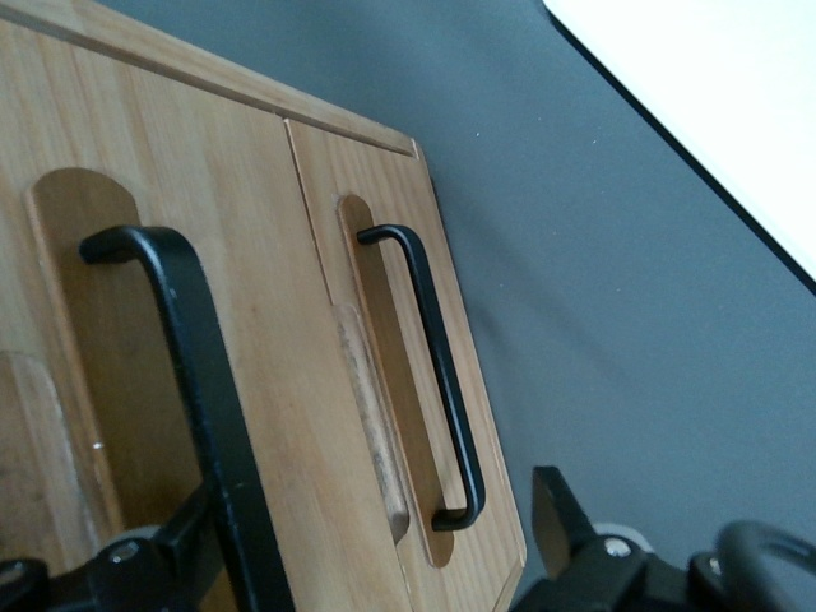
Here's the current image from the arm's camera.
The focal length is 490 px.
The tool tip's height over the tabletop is 23 centimeters.
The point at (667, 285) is 0 centimeters above the tabletop.
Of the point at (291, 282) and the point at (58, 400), the point at (291, 282) is lower.
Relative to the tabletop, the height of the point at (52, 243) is 28 centimeters.
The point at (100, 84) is 25 centimeters above the tabletop.
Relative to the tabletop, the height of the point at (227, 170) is 21 centimeters.
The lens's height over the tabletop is 36 centimeters.
